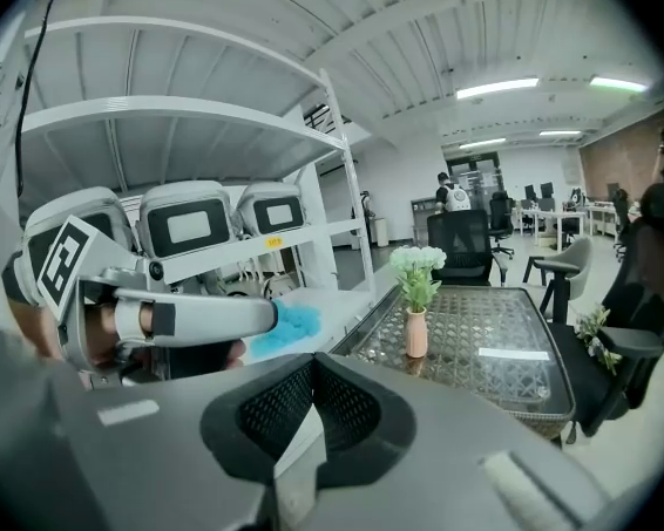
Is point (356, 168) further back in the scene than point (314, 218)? Yes
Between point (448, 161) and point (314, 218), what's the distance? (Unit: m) 5.40 m
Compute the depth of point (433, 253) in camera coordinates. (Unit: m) 0.39 m
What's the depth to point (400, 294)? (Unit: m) 0.83 m
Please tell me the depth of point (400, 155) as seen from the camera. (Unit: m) 3.81 m
